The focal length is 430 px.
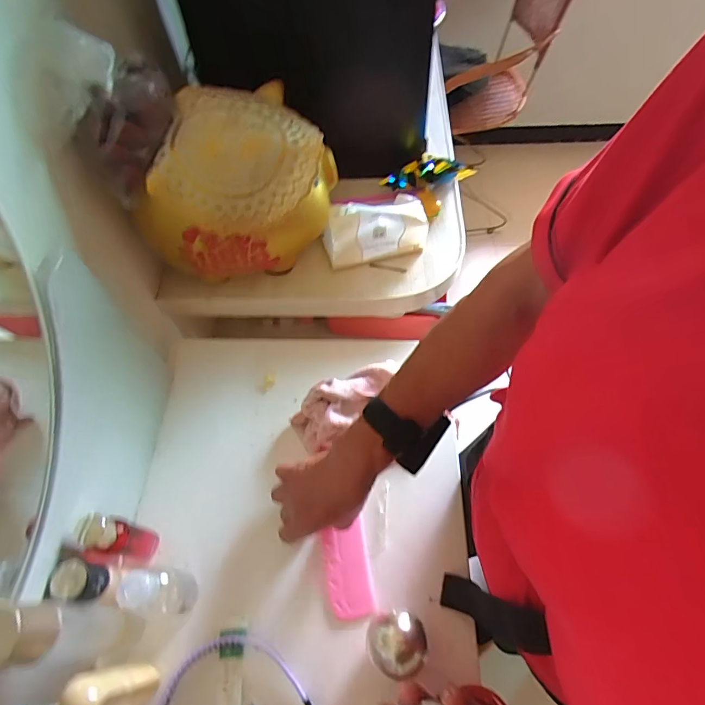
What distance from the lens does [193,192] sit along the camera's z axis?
0.464 meters

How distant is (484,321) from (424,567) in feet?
0.944

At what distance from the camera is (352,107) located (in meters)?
0.998

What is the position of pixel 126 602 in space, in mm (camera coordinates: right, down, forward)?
(-190, 211, 364)

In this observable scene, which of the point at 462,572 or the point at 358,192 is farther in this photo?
the point at 358,192

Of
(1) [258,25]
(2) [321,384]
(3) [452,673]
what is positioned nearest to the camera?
(3) [452,673]

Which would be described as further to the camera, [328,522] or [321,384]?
[321,384]

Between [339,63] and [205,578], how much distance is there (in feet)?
2.979

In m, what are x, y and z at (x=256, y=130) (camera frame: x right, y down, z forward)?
(-0.105, -0.242, 0.472)

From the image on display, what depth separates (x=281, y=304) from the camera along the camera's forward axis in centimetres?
61.8

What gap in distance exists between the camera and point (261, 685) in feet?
1.389

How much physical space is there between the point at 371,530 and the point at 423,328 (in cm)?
33.3

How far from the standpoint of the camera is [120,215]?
0.494 m

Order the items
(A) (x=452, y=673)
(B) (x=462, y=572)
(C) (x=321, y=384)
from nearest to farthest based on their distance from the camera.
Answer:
1. (A) (x=452, y=673)
2. (B) (x=462, y=572)
3. (C) (x=321, y=384)

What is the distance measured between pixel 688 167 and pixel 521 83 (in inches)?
62.75

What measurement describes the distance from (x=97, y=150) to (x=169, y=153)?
2.64 inches

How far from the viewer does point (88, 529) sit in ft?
1.283

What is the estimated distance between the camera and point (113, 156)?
434mm

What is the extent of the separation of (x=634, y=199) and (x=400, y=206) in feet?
1.358

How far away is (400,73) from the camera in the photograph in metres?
0.915

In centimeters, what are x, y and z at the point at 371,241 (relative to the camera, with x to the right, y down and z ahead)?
(2.7, -15.7, 61.1)

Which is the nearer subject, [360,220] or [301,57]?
[360,220]

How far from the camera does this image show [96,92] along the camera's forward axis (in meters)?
0.404
